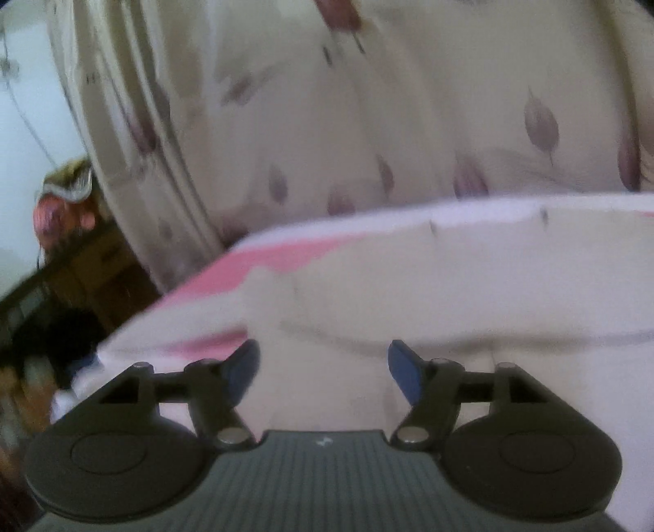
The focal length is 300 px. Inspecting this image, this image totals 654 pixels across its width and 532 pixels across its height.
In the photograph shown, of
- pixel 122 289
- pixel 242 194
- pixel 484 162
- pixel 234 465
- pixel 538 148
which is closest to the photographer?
pixel 234 465

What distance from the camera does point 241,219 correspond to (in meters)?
0.699

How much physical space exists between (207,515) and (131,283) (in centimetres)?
107.4

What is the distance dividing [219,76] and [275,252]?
389 millimetres

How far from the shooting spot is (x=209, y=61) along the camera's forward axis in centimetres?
49.2

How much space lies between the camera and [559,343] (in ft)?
0.475

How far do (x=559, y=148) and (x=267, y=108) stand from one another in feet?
1.677

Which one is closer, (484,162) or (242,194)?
(484,162)

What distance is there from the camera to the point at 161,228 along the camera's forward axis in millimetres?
894

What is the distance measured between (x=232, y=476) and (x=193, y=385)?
0.126ft

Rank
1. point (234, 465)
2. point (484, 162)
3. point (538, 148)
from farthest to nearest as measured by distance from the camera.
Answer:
point (484, 162)
point (538, 148)
point (234, 465)

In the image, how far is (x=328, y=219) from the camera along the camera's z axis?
0.603 meters

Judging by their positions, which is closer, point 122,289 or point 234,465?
point 234,465

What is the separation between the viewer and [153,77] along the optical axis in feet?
1.650

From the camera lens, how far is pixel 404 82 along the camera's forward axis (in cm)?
38.0

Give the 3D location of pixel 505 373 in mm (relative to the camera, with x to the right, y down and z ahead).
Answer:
(55, 31, 78)

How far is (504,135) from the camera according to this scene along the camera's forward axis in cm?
35.8

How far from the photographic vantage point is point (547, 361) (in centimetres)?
14.1

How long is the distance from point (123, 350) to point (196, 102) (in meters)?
0.504

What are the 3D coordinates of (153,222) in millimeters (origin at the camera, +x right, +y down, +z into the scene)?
(-566, -163, 896)

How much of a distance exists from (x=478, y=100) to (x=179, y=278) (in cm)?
99.4

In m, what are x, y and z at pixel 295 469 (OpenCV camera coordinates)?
(-0.005, 0.035, 0.047)

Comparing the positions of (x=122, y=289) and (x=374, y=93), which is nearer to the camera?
(x=374, y=93)
